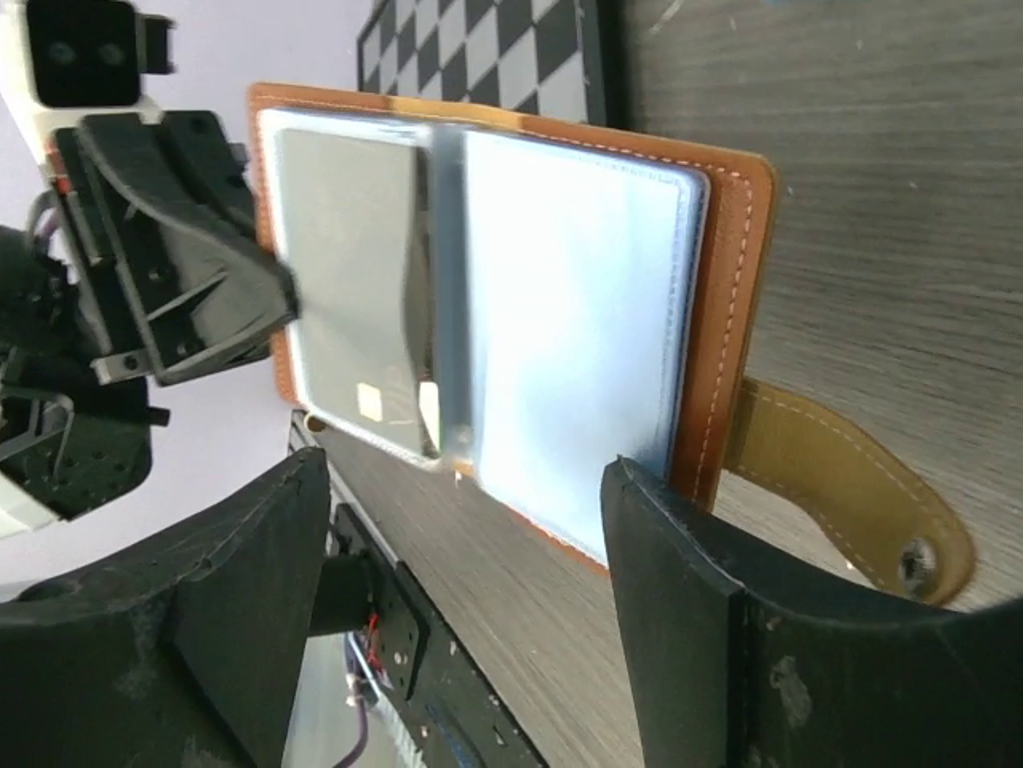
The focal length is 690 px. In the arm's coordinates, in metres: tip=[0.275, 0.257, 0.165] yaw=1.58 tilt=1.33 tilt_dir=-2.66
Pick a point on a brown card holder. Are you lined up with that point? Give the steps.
Brown card holder: pixel (760, 432)
Spot straight below the gripper: (565, 468)
Offset right in the image: about 0.042 m
Offset up in the image: about 0.006 m
Image right, in the arm's axes = (cos(yaw), sin(yaw)) = (cos(1.58), sin(1.58)) = (-0.009, 1.000)
Image up, in the arm's axes = (-sin(yaw), cos(yaw)) = (-1.000, -0.009)
Move = offset right * image right + offset up * image up = 0.042 * (-0.009, 1.000) + 0.006 * (-1.000, -0.009) = (-0.006, 0.042) m
Goal = tip + move = (0.275, 0.257) + (-0.006, 0.042) = (0.269, 0.299) m
Length of the move = sqrt((-0.006)^2 + 0.042^2) = 0.042 m
Lined up (within 0.02 m)? 0.042 >= 0.02, so no
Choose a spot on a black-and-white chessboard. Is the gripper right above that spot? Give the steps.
Black-and-white chessboard: pixel (505, 55)
Spot straight below the gripper: (565, 468)
Offset right in the image: about -0.166 m
Offset up in the image: about 0.238 m
Image right, in the arm's axes = (cos(yaw), sin(yaw)) = (cos(1.58), sin(1.58)) = (-0.009, 1.000)
Image up, in the arm's axes = (-sin(yaw), cos(yaw)) = (-1.000, -0.009)
Move = offset right * image right + offset up * image up = -0.166 * (-0.009, 1.000) + 0.238 * (-1.000, -0.009) = (-0.237, -0.168) m
Goal = tip + move = (0.275, 0.257) + (-0.237, -0.168) = (0.038, 0.089) m
Length of the move = sqrt((-0.237)^2 + (-0.168)^2) = 0.291 m
Lined up (within 0.02 m)? 0.291 >= 0.02, so no
